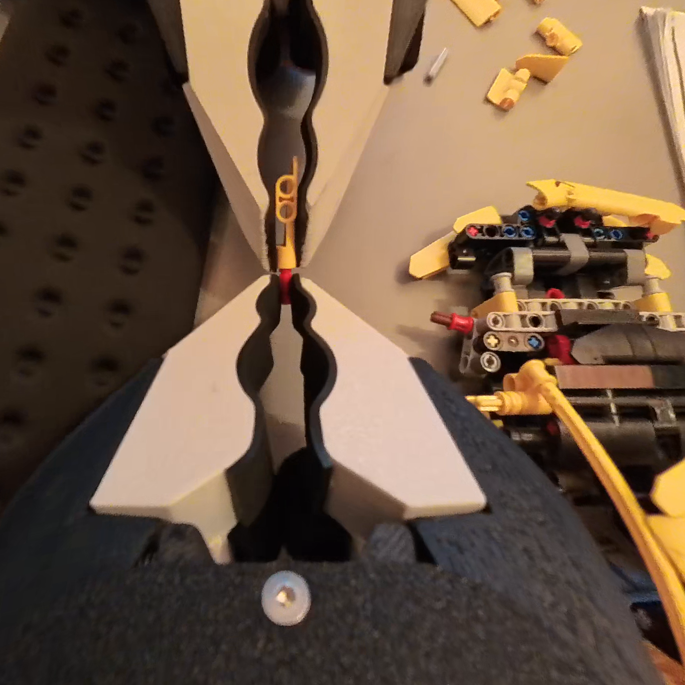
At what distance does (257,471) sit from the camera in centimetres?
7.2

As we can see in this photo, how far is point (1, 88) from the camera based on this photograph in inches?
5.53

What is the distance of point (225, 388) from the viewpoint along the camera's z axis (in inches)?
3.31

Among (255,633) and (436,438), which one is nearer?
(255,633)

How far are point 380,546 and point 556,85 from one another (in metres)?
0.273

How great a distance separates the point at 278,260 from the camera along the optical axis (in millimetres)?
142

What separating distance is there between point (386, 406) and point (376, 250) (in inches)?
4.69

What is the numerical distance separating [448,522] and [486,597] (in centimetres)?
1.2

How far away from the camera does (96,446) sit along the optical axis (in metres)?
0.070

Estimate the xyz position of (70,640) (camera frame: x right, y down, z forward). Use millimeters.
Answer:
(-31, 34, 44)

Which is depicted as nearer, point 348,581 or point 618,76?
point 348,581

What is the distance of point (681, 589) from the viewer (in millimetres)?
106

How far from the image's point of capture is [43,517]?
5.8 cm

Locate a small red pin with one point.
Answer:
(284, 287)

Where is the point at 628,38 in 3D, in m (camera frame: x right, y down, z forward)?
(0.169, -0.185, 0.258)

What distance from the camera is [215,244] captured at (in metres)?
0.172

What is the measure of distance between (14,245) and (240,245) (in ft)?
0.280
